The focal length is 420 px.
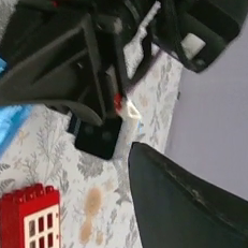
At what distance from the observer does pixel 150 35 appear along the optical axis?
35.8 cm

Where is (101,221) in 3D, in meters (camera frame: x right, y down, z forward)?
(-0.033, 0.137, 0.609)

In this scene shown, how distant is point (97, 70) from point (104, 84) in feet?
0.04

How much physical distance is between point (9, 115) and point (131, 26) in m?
0.12

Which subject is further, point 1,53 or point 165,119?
point 165,119

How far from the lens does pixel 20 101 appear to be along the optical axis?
0.26m

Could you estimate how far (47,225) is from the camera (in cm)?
45.3

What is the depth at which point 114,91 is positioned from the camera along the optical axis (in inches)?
12.56

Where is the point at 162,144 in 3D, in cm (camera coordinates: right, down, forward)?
(6.4, 3.4, 76.4)

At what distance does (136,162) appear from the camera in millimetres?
146

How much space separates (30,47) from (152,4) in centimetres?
12.2

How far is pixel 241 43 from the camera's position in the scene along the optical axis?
795 millimetres

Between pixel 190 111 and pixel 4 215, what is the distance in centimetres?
45.0

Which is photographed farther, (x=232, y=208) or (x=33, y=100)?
(x=33, y=100)

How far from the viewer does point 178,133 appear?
31.01 inches

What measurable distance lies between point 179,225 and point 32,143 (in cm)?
38.5

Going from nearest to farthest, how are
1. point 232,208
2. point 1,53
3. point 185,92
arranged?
point 232,208
point 1,53
point 185,92

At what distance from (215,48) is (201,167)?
0.43 m

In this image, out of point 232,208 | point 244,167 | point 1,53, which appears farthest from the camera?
point 244,167

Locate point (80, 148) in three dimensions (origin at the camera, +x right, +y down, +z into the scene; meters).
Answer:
(-0.040, 0.022, 0.383)

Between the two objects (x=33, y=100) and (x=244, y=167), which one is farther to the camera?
(x=244, y=167)

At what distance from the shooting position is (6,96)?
247mm

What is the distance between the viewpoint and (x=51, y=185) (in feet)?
1.53
